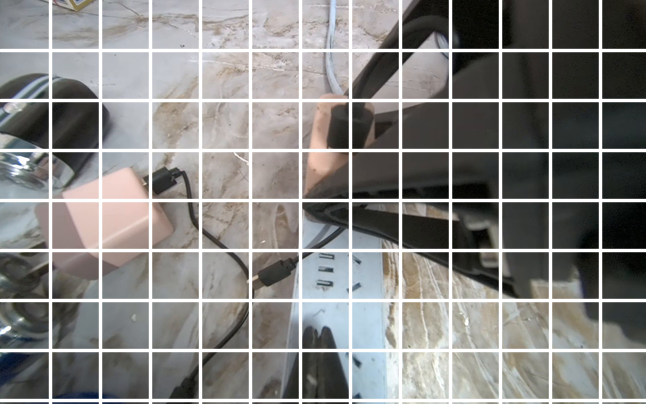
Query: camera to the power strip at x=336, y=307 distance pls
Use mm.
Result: Roughly 105 mm from the viewpoint.
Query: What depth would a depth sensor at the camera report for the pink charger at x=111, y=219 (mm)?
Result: The pink charger at x=111, y=219 sits about 113 mm away.
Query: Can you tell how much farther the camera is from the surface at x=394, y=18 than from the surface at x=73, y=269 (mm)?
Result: 172 mm, approximately.
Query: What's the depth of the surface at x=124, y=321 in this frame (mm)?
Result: It's roughly 117 mm from the lens.
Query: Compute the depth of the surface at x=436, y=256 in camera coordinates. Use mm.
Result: About 77 mm from the camera.
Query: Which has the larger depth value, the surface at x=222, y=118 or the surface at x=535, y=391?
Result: The surface at x=222, y=118, I'd say.
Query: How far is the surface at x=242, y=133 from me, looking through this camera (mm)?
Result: Approximately 176 mm.
